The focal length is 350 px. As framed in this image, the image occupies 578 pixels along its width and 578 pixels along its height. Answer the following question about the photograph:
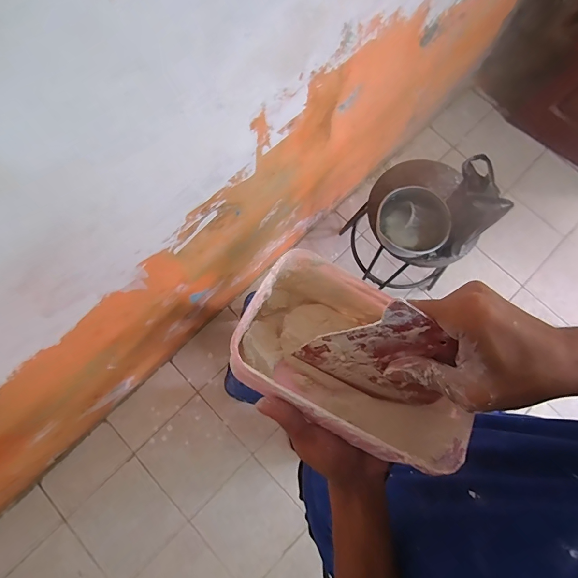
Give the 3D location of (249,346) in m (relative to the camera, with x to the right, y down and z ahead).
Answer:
(-0.033, 0.048, 0.291)

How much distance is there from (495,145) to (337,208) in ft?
2.599

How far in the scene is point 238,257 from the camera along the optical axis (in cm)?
108.4

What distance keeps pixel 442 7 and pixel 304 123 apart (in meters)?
0.456

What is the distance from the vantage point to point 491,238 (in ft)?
4.945

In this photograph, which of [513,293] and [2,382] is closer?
[2,382]

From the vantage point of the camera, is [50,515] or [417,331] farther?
[50,515]

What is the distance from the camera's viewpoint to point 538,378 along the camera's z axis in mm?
208

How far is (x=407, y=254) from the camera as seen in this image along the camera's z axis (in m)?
0.921

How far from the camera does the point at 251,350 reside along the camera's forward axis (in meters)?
0.291

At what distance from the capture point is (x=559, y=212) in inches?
61.13

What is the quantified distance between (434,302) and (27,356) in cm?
70.5

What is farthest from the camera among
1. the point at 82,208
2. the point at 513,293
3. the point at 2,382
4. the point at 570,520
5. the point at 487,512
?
the point at 513,293

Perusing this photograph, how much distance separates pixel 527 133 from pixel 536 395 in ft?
6.015

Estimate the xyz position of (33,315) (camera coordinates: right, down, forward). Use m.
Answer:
(-0.402, 0.042, 0.551)

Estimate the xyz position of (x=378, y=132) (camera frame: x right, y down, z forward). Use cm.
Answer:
(30.8, -54.0, 120.8)

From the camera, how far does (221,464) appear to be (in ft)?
4.210

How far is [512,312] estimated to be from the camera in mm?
219

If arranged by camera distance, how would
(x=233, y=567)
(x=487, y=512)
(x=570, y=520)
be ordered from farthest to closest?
(x=233, y=567) > (x=487, y=512) > (x=570, y=520)

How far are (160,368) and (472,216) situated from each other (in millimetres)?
1122

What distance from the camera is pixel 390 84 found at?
93.7cm

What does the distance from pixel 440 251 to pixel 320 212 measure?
0.564 m

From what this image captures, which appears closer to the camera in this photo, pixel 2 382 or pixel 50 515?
pixel 2 382
